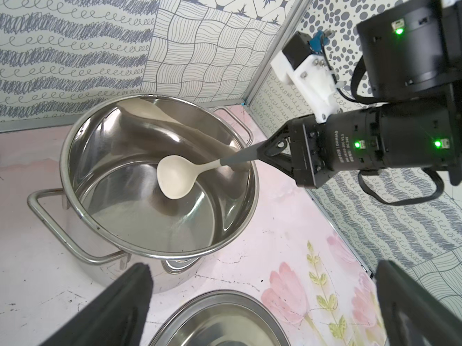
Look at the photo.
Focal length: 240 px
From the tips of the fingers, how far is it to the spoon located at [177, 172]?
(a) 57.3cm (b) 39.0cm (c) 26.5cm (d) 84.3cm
b
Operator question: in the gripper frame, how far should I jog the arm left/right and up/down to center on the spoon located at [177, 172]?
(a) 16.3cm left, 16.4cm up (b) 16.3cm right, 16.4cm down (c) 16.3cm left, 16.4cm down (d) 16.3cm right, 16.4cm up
c
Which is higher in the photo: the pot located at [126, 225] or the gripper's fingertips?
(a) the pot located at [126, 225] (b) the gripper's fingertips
a
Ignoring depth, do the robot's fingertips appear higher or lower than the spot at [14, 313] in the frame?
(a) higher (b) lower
a
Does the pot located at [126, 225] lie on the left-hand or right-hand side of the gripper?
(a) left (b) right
a
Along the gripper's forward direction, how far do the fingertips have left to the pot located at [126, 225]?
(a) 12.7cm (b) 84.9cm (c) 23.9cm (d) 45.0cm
c
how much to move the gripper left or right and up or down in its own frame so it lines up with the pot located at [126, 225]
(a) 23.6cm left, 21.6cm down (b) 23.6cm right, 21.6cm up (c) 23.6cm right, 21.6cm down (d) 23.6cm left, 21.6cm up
a
